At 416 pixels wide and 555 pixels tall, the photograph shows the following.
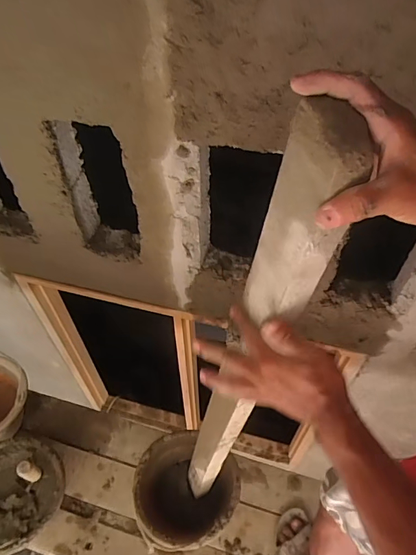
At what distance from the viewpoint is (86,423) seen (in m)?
1.25

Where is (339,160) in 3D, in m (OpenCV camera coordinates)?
(0.085, -0.076, 0.271)

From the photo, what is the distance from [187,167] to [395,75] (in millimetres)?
410

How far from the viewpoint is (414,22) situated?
1.825 ft

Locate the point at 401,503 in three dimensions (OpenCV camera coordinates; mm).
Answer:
(158, 184, 340)

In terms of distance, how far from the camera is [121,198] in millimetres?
1212

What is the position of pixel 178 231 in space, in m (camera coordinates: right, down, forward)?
(-0.073, -0.112, 1.023)

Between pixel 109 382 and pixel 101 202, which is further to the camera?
pixel 109 382

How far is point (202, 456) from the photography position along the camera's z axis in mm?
845

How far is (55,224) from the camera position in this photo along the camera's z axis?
1.15 m

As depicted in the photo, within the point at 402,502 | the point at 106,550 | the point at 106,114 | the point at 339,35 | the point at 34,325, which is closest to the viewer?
the point at 402,502

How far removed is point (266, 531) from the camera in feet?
3.56

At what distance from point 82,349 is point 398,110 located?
1.93 m

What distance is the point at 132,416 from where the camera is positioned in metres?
2.39

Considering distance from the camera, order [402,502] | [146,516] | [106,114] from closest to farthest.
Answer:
[402,502] < [106,114] < [146,516]

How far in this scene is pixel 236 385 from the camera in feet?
1.50

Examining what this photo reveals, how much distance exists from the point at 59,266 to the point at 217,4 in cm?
93.1

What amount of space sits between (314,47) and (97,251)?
0.80 metres

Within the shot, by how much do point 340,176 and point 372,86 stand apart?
0.06 m

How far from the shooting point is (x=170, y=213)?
0.97 meters

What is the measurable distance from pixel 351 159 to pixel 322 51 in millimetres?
437

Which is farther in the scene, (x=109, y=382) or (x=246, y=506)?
(x=109, y=382)

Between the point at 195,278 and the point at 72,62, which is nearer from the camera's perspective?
the point at 72,62
